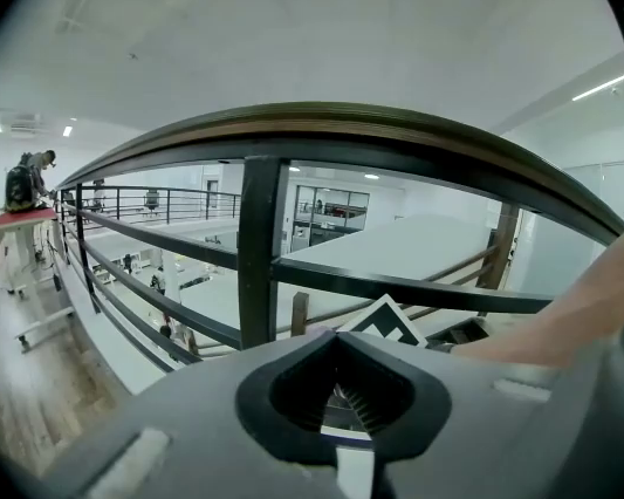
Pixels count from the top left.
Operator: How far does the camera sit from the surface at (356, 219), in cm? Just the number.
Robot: 745.4
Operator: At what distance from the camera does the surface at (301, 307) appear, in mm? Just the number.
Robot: 1846
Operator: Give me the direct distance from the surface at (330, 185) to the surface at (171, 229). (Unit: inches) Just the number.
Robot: 230.5
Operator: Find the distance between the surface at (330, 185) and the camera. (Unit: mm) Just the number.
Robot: 7179
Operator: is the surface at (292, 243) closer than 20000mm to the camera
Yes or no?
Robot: Yes.
